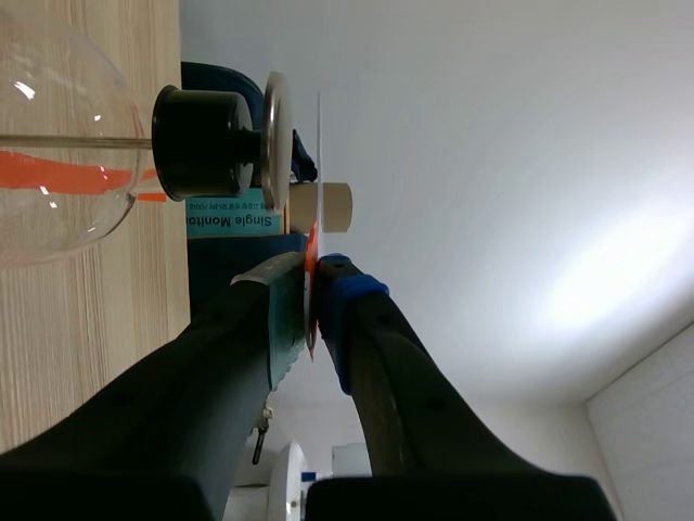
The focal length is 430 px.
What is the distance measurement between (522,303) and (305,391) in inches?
51.17

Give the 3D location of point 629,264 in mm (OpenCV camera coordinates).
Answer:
(931, 22, 1417)

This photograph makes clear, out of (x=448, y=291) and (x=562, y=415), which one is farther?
(x=562, y=415)

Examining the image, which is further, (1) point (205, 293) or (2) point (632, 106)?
(2) point (632, 106)

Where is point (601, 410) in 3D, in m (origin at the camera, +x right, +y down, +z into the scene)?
(1.387, 0.857, 2.349)

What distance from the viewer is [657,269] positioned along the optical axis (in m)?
1.440

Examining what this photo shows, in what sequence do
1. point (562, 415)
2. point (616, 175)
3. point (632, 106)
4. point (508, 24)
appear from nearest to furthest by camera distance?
point (508, 24) → point (632, 106) → point (616, 175) → point (562, 415)

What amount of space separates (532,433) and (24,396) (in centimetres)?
270.2

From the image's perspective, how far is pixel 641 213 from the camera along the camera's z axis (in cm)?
122.0

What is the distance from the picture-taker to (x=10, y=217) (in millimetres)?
127

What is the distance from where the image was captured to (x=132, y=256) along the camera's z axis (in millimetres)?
363

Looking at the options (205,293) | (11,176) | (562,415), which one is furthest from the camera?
(562,415)

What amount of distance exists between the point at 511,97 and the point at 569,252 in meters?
0.651

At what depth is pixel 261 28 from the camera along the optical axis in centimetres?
81.1

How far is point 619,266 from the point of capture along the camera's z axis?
4.668 ft

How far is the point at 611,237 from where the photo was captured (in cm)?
130.4

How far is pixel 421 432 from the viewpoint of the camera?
6.1cm

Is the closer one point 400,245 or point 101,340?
point 101,340

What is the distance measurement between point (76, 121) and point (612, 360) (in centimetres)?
237.9

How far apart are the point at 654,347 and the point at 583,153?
1354 mm

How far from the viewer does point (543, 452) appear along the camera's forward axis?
239.9cm

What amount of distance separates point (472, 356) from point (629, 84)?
137.2 cm

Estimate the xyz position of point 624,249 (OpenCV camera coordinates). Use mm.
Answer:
(871, -28, 1353)
